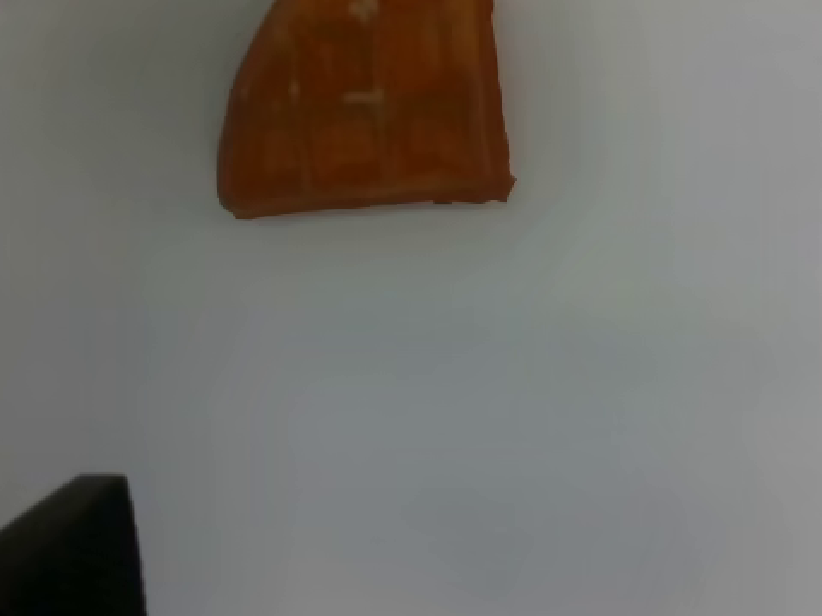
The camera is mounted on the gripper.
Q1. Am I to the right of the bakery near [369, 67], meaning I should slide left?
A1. Yes

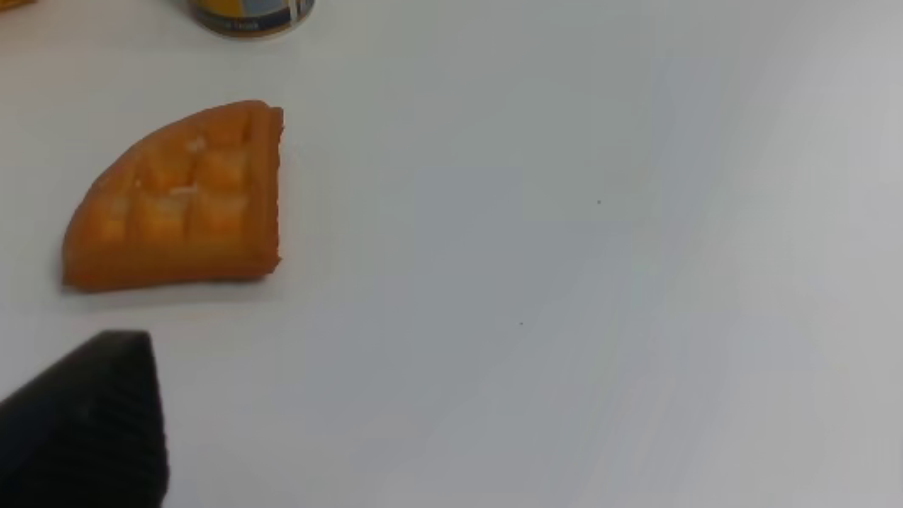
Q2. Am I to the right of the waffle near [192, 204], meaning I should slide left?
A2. Yes

